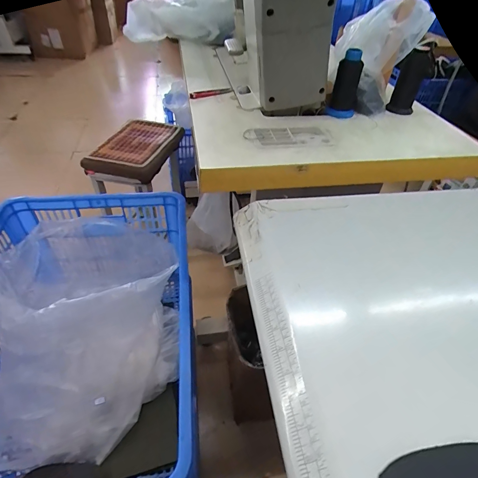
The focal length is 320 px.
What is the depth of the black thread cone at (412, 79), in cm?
69.7
